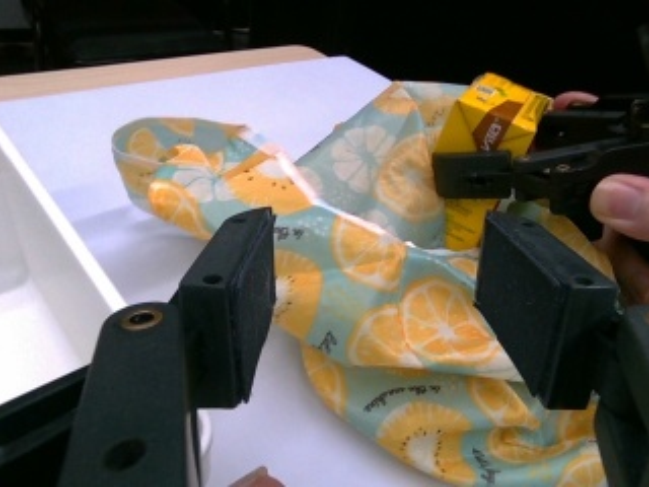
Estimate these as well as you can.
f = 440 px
[request] I'm trying to tell which is farther from the camera, the yellow drink carton or the spot at (x=140, y=325). Format: JSON
[reply] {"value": "yellow drink carton"}
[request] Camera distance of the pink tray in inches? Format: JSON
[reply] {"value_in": null}
[request] If I'm looking through this camera, how far away is the spot at (x=335, y=23) in inches? Format: JSON
[reply] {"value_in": 50.7}
